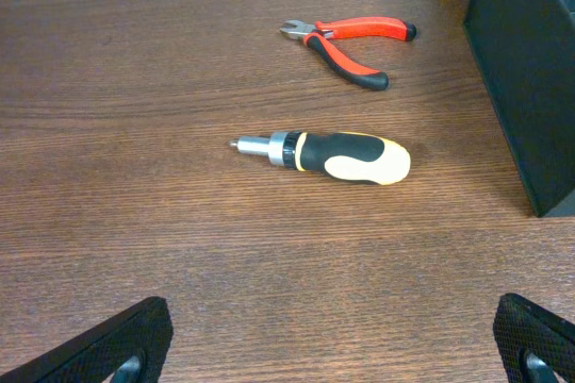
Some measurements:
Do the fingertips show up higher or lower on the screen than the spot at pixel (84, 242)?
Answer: The fingertips are lower in the frame.
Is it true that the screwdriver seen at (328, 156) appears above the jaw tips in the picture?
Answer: Yes.
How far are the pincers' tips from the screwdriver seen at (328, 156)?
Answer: About 12.0 cm from the screwdriver seen at (328, 156).
